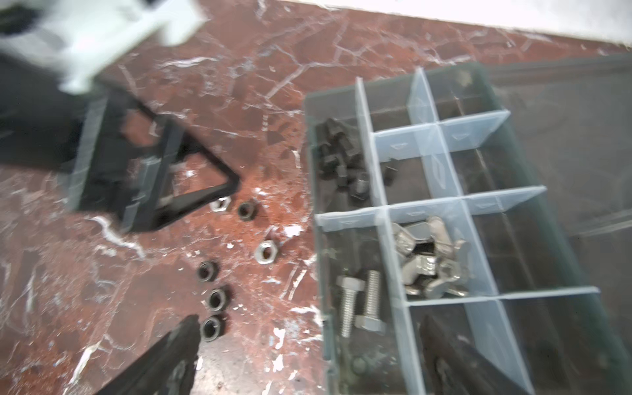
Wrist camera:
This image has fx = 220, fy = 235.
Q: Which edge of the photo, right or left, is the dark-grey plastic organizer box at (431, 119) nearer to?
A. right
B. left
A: A
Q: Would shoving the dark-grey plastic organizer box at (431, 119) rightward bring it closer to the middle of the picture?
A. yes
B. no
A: B
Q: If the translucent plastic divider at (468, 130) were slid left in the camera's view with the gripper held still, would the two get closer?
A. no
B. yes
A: B
